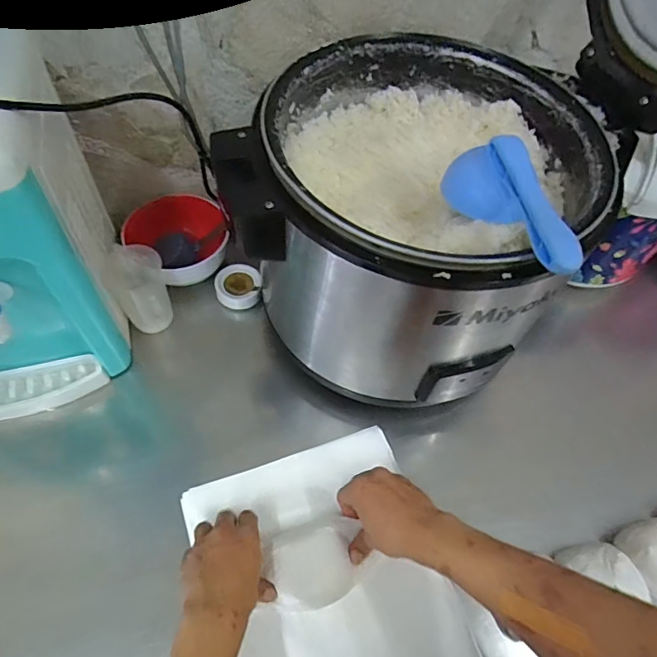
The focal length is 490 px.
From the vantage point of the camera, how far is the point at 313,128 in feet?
1.947

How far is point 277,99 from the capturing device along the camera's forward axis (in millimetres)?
499

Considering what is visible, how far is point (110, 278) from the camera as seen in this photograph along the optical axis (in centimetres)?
63.7

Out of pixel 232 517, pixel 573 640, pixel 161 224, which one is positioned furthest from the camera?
pixel 161 224

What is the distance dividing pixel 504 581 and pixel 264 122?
45.8 cm

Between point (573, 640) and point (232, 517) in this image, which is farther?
point (232, 517)

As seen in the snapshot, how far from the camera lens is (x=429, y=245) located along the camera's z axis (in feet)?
1.549

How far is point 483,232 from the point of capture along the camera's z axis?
1.543 feet

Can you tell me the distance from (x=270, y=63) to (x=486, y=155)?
1.043 feet

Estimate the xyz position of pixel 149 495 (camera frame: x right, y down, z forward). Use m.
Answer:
(-0.298, 0.277, 0.807)

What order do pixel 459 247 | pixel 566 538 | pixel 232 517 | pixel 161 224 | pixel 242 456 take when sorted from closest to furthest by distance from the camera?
1. pixel 459 247
2. pixel 232 517
3. pixel 566 538
4. pixel 161 224
5. pixel 242 456

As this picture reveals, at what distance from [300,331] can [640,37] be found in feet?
1.599

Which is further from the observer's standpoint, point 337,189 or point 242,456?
point 242,456

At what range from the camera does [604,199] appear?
0.449 meters

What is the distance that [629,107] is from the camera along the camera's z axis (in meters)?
0.519

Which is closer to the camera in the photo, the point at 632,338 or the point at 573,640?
the point at 573,640

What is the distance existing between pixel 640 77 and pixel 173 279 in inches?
23.42

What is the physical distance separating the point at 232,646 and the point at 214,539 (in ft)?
0.353

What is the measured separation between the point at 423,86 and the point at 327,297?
30.7 centimetres

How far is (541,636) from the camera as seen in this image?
364 mm

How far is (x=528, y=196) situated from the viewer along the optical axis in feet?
1.372

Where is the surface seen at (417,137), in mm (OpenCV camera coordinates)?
(112, -241, 613)

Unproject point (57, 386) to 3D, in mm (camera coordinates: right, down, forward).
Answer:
(-343, 73, 613)
